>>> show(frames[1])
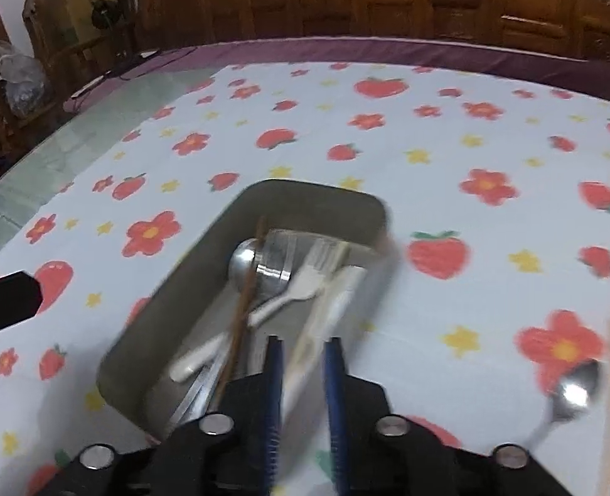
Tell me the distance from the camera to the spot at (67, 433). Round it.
around 23 cm
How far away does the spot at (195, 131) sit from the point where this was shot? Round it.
around 54 cm
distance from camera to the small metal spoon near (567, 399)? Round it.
around 18 cm
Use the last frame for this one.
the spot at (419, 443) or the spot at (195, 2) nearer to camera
the spot at (419, 443)
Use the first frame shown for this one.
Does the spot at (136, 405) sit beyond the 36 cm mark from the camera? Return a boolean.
false
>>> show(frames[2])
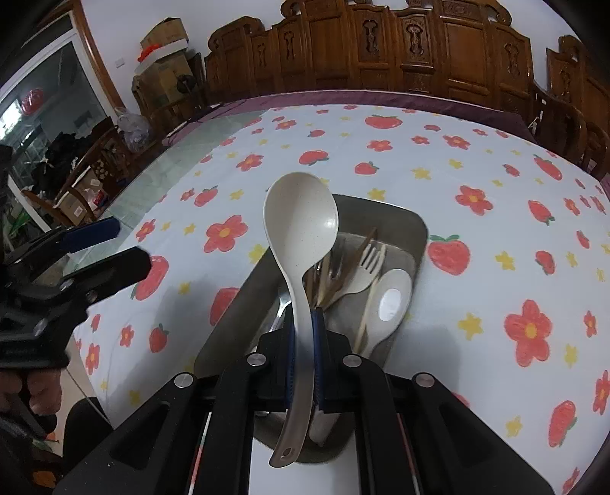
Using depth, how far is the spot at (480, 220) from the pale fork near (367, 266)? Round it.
around 16 cm
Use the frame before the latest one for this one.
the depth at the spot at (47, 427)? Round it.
around 23 cm
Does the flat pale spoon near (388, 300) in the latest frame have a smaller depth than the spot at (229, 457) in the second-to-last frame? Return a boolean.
false
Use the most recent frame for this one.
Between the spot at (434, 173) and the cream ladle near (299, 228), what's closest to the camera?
the cream ladle near (299, 228)
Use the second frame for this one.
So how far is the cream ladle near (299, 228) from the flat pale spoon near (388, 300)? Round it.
around 10 cm
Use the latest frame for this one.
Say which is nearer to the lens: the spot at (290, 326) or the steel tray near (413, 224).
the spot at (290, 326)
